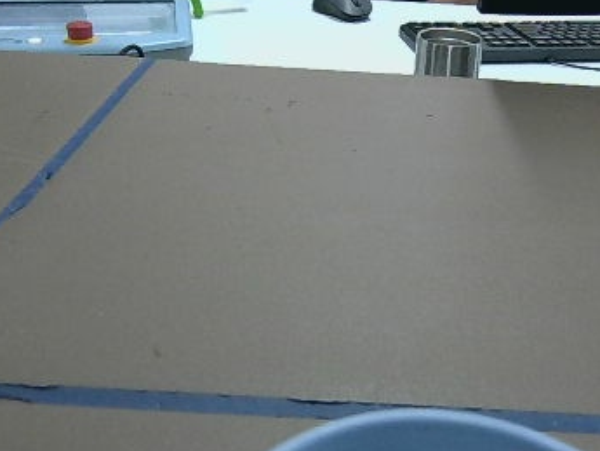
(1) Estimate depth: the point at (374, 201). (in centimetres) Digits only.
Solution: 45.1
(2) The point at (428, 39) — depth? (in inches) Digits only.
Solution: 27.3
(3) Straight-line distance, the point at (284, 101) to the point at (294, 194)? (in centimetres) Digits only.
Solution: 14.9
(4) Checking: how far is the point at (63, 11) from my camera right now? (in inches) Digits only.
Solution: 41.9
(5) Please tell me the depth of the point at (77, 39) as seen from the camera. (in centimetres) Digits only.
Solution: 92.8
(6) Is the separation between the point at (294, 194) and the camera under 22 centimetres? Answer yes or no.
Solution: No.
